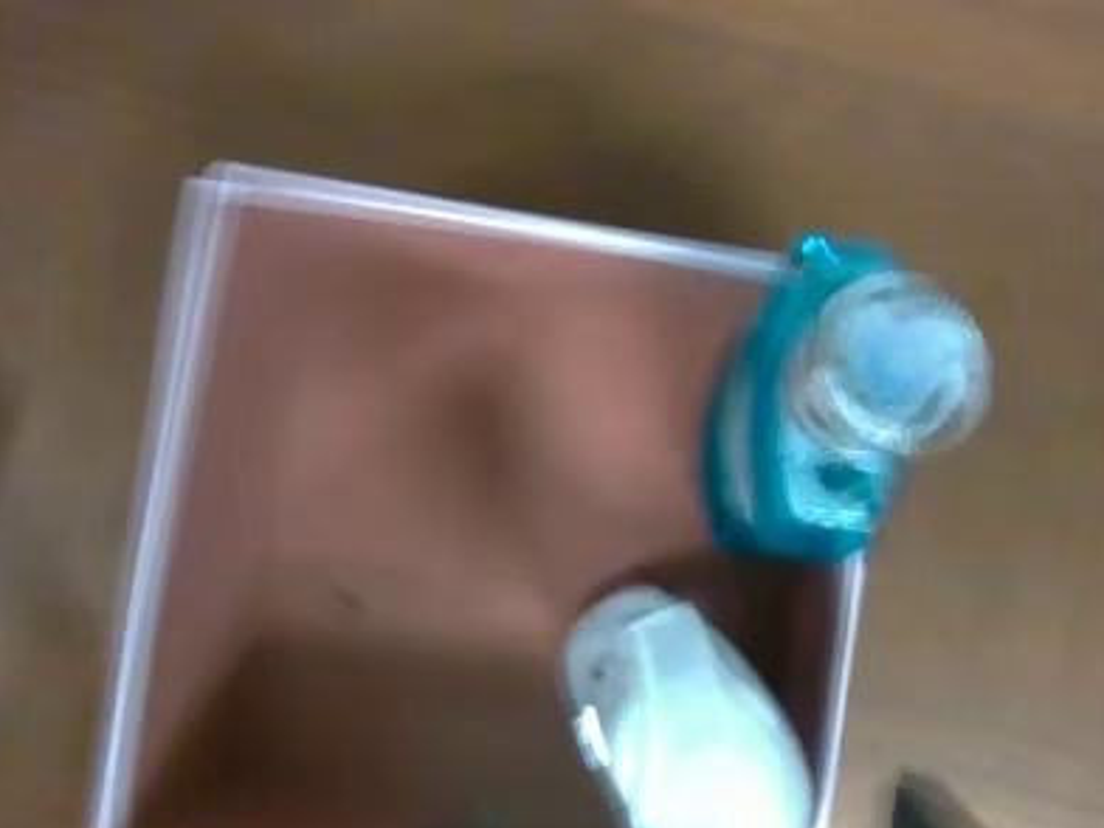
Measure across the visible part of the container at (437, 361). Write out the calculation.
Real size ≈ 19.8 cm
Edge pixels: (132, 522), (854, 626)
Size in the image = sqrt((854 - 132)^2 + (626 - 522)^2) = 729 px
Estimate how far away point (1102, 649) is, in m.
0.351
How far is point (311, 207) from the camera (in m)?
0.254
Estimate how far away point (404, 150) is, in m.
0.340
